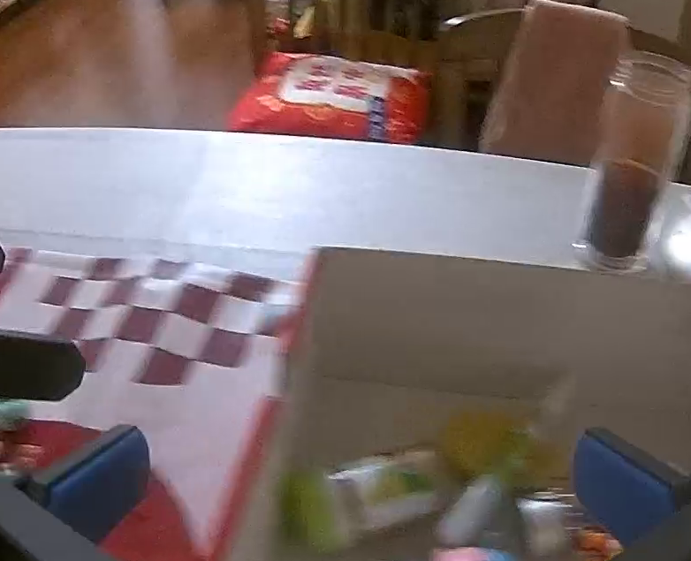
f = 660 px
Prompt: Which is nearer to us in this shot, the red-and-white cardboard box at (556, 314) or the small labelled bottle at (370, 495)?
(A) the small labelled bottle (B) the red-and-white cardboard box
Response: (A)

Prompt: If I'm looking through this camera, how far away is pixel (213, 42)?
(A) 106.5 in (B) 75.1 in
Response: (A)

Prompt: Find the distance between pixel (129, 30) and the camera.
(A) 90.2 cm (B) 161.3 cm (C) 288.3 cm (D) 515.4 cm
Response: (C)

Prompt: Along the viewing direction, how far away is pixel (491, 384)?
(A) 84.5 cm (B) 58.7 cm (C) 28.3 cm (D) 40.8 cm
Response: (D)

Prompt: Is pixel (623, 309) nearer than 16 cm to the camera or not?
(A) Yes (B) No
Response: (B)

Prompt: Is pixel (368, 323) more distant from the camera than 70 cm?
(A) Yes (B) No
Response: (B)

